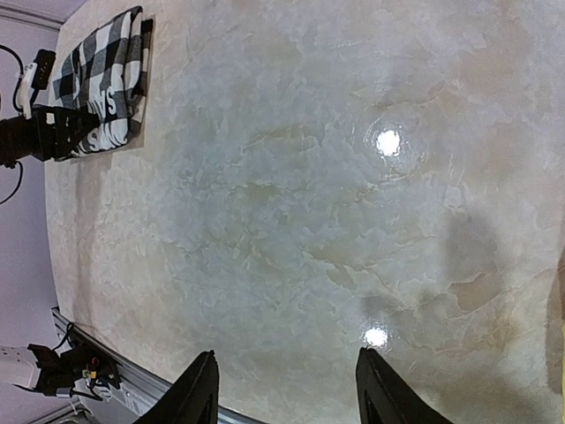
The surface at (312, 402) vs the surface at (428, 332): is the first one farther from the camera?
Yes

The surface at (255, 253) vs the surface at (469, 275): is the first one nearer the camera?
No

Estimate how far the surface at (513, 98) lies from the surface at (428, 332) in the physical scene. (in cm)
20.0 centimetres

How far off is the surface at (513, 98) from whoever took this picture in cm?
17.3 centimetres

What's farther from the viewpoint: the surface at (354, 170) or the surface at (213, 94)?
The surface at (213, 94)

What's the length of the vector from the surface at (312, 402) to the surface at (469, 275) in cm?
20.1 centimetres

